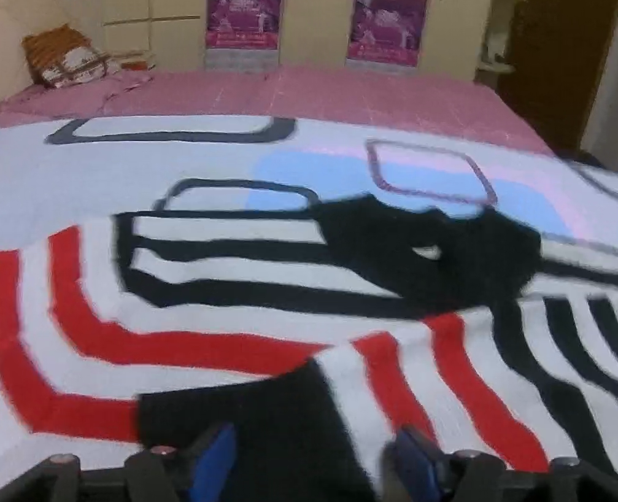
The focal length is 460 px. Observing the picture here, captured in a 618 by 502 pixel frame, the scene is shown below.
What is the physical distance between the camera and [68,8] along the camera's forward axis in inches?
63.55

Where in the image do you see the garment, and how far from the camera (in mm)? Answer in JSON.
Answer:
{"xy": [218, 302], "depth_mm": 210}

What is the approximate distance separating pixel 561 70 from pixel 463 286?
3.148 m

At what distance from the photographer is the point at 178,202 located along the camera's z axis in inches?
11.56

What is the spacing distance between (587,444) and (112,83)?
1.817m

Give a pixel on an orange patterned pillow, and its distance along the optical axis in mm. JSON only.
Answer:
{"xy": [64, 57], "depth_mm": 1464}

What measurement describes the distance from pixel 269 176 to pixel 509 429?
24.4 cm

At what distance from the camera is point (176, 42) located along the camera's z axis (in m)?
2.149

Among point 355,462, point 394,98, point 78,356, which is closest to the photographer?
point 355,462

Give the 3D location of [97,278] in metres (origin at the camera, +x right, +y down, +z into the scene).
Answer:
(-0.105, 0.011, 0.211)

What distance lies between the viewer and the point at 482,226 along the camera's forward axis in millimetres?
298

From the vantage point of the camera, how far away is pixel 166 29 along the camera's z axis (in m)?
2.103

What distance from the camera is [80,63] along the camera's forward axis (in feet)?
4.944

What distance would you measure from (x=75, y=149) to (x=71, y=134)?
5.0 centimetres

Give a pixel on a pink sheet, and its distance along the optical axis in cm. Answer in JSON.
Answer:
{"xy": [328, 94], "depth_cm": 144.5}

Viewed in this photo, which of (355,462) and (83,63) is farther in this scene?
(83,63)

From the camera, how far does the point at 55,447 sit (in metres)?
0.133

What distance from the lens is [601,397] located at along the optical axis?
171mm

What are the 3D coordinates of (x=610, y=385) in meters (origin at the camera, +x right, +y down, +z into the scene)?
(0.146, 0.059, 0.179)

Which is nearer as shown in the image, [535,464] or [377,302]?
[535,464]
